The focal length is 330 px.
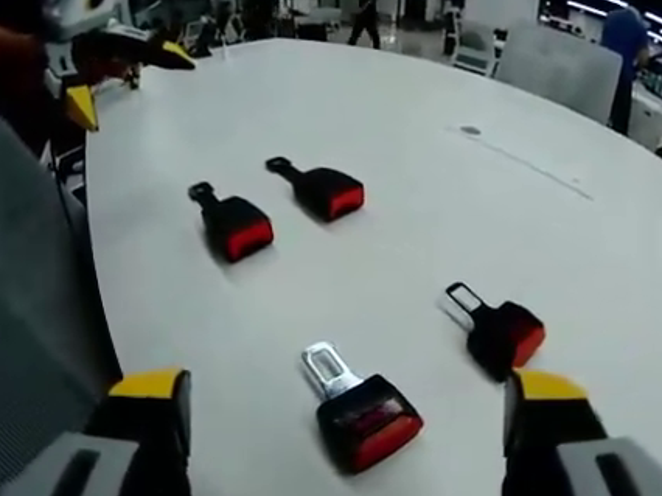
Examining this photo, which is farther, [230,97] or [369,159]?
[230,97]

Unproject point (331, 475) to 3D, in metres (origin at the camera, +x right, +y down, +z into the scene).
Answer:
(0.000, 0.133, 0.159)

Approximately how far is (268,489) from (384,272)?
0.194 meters

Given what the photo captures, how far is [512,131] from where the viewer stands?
55.2 cm

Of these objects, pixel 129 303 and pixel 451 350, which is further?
pixel 129 303

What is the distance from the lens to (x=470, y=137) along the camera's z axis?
50.7 centimetres

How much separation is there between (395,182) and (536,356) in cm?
25.7

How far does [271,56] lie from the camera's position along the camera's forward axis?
1102 millimetres

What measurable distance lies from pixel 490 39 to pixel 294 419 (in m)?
3.147

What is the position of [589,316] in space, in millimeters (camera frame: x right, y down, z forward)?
(238, 67, 229)

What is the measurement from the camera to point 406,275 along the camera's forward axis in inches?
10.86

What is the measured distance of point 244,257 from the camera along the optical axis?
0.292m

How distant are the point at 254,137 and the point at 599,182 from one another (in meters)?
0.595

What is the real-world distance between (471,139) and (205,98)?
1.970 ft

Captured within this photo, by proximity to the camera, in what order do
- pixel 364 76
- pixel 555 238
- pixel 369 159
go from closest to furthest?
pixel 555 238, pixel 369 159, pixel 364 76

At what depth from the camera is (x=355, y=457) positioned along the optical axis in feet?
0.484

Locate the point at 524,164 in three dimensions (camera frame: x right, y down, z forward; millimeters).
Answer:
(308, -130, 445)

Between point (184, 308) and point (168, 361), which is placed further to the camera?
point (184, 308)

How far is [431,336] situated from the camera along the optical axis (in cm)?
23.0

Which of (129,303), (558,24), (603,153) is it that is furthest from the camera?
(558,24)

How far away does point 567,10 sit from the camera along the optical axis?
340.7cm

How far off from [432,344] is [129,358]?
0.230 m

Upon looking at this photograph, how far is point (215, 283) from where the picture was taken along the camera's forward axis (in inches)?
10.57
